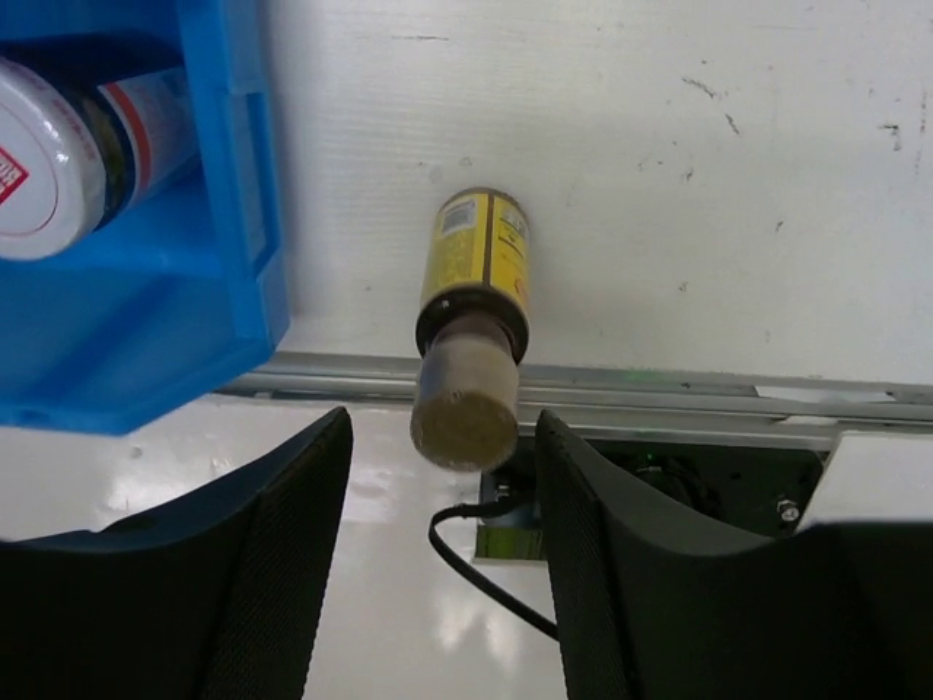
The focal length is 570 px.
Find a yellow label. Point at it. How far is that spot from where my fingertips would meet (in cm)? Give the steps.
Where the fingertips would meet: at (442, 422), depth ≈ 14.9 cm
Yellow label: at (481, 232), depth ≈ 21.5 cm
Forward = object depth - fingertip depth = 21.5 - 14.9 = 6.6 cm
Right of the fingertips ≈ 1.2 cm
Down from the fingertips ≈ -6.4 cm
Straight-line distance = √(forward² + right² + down²) = √(6.6² + 1.2² + (-6.4)²) = 9.3 cm
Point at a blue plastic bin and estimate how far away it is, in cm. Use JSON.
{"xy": [121, 327], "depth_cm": 24.4}
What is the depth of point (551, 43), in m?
0.23
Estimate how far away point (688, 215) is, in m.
0.27
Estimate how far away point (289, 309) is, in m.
0.27
